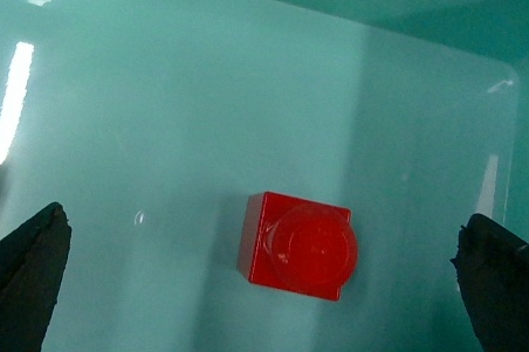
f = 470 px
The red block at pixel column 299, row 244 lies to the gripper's right.
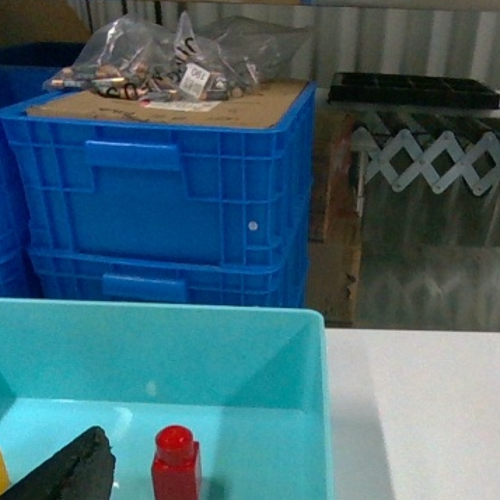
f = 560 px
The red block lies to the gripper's left.
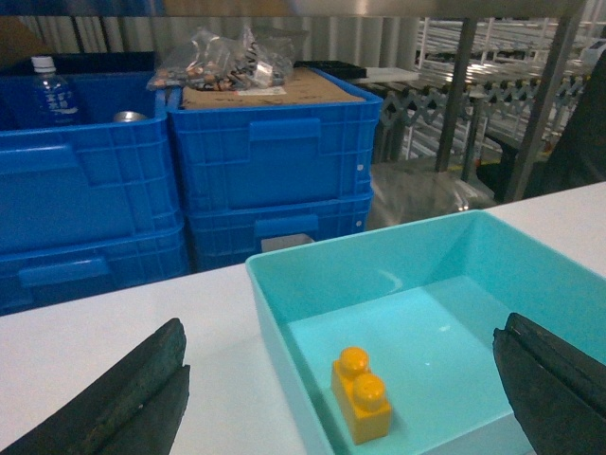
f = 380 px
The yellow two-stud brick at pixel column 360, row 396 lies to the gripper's right.
